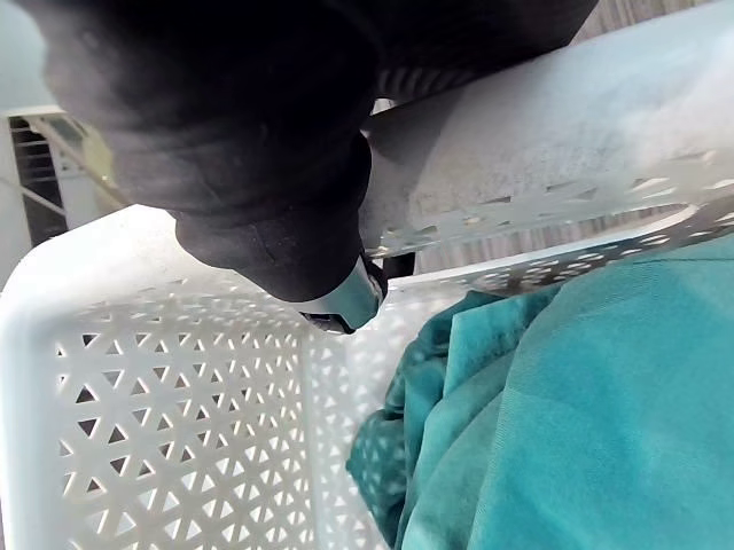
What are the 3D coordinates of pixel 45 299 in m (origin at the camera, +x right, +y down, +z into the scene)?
(-0.099, 0.004, 0.111)

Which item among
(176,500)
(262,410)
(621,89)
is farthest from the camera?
(262,410)

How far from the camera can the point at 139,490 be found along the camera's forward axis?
143 mm

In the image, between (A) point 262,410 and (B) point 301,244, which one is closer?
(B) point 301,244

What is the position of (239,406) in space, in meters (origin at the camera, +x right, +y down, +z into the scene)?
(-0.068, 0.069, 0.201)

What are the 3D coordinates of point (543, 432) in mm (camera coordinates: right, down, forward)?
(52, 40, 96)

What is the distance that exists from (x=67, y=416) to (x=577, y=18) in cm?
18.7

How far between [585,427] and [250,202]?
3.96 inches

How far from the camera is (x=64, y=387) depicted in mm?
125

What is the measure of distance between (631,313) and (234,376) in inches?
7.31

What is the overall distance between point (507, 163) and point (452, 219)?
16 mm

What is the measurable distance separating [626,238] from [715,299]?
51 millimetres

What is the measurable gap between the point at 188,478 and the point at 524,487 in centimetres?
14.6

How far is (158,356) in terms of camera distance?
0.160 meters

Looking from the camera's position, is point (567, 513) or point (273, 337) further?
point (273, 337)

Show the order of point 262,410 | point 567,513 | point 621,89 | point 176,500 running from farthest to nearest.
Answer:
point 262,410 > point 176,500 > point 567,513 > point 621,89

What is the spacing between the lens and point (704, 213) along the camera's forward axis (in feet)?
0.315

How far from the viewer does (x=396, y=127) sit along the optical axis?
2.94 inches

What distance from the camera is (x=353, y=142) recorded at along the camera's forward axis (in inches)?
2.43

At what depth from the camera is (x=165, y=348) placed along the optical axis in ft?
0.536

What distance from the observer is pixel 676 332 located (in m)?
0.087

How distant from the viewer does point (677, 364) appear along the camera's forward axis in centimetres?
8.6

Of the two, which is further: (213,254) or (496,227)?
(496,227)
